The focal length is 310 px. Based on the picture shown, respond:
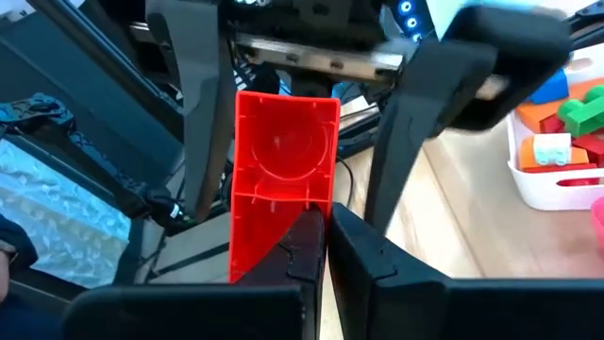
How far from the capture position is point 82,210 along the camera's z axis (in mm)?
2318

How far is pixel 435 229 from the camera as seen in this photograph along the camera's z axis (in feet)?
1.398

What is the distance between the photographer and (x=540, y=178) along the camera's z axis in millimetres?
322

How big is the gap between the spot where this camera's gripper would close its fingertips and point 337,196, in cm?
46.6

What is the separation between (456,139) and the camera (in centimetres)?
50.6

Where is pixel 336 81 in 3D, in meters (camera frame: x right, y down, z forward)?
(0.017, -0.041, 0.149)

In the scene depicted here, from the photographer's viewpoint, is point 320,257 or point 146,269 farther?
point 146,269

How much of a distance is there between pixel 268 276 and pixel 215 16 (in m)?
0.095

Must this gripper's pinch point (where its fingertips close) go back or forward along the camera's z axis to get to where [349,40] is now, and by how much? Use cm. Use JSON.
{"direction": "forward", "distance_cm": 2.3}

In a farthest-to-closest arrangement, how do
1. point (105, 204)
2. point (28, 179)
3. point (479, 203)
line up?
point (105, 204)
point (28, 179)
point (479, 203)

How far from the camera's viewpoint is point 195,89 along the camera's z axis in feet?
0.375

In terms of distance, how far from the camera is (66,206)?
2.227 metres

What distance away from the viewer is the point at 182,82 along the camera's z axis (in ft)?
0.377

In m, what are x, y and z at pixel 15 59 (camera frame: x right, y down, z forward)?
(-2.194, -0.833, 2.350)

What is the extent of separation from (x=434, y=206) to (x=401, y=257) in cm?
42.3

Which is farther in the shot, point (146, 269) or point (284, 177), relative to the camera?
point (146, 269)

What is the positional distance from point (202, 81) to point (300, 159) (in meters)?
0.050

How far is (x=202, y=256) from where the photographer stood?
2145 millimetres

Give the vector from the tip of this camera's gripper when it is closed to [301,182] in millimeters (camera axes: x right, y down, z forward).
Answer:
(-10, -14, -10)

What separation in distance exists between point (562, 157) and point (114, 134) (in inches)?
128.41

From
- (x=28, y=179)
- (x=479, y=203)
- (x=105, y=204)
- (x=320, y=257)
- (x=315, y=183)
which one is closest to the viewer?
(x=320, y=257)

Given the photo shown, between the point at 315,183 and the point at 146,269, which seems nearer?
the point at 315,183

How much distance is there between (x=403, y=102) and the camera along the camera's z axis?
0.377ft

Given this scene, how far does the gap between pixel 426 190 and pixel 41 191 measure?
260.8 cm

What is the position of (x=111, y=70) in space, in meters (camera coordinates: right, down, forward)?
(-0.307, -0.158, 0.496)

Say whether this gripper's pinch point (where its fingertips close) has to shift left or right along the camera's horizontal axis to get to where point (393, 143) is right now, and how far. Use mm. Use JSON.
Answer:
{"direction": "right", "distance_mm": 23}
